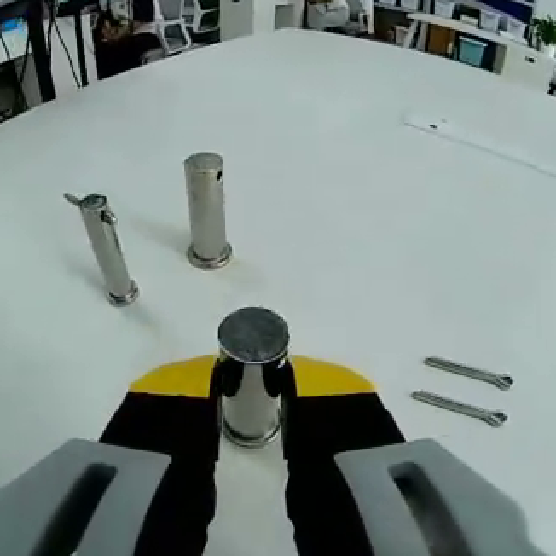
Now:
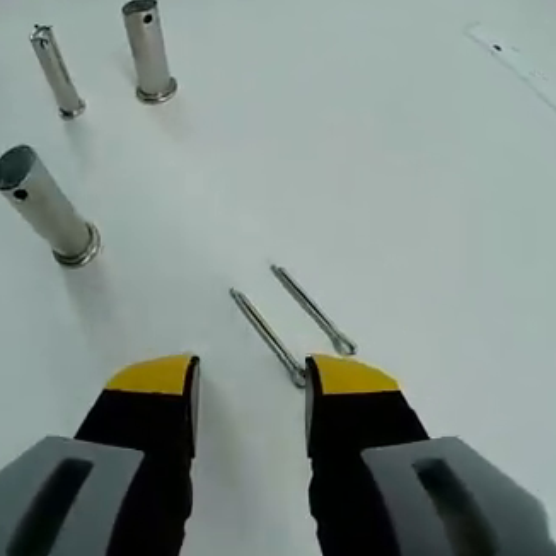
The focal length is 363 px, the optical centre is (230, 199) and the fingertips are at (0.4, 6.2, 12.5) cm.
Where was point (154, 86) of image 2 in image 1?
[212, 248]
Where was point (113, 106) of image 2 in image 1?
[173, 279]
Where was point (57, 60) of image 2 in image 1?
[112, 235]
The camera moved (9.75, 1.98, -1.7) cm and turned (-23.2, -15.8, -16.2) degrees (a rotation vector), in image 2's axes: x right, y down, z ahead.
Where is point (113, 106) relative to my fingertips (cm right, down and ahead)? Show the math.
Match in image 1: (173, 279)
Lens distortion: small
With the camera's turn undone = (173, 279) rotated by (23.2, 15.8, 16.2) degrees = (275, 126)
Parallax in x = 275 - 113 = 162 px
Pixels from centre = 275 - 230 = 45 px
Depth = (focal length * move right - pixels from centre * move ahead) / parallax = (363 * 9.75 - 45 * (-1.7)) / 162 = (3539.25 - (-76.5)) / 162 = 3615.75 / 162 = 22.3 cm
Right of the camera ≈ -7.7 cm
Down from the camera ≈ -6.1 cm
Offset = (right, down, depth) - fingertips = (-7.7, -6.1, 22.3) - (0.4, 6.2, 12.5) = (-8.1, -12.3, 9.8) cm
Between the fingers? no
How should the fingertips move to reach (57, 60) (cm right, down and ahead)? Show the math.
Match in image 1: (112, 235)
Lens distortion: too large to triangulate
Depth by eye ≈ 17.7 cm
Right of the camera ≈ -9.8 cm
Down from the camera ≈ -7.8 cm
Offset = (right, down, depth) - fingertips = (-9.8, -7.8, 17.7) - (0.4, 6.2, 12.5) = (-10.2, -14.0, 5.2) cm
Between the fingers? no
